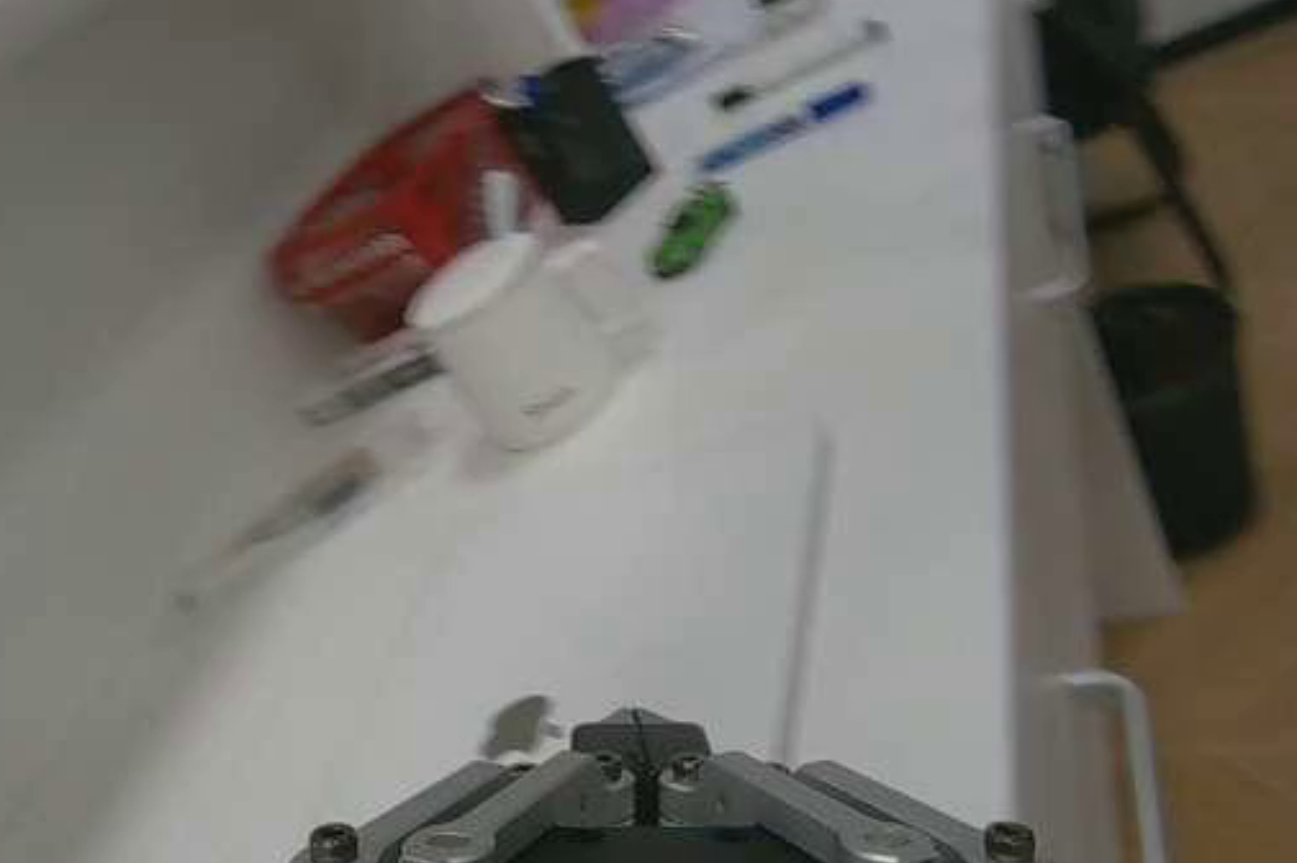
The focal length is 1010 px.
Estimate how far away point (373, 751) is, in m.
0.43
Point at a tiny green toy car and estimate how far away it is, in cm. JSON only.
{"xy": [687, 229], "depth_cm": 66.7}
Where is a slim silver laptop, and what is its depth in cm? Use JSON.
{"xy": [607, 574], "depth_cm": 44.0}
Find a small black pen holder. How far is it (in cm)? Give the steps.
Position in the image: (574, 132)
Edges: (540, 73), (612, 212)
Size in pixels = sqrt((612 - 540)^2 + (212 - 73)^2) = 157 px
Real size ≈ 11.7 cm
Distance from the camera = focal length * real size / size in pixels = 1010 * 11.7 / 157 = 75.3 cm
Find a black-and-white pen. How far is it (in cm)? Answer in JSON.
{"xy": [805, 68], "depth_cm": 81.1}
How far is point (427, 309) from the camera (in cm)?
56.7
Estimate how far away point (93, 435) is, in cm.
70.4
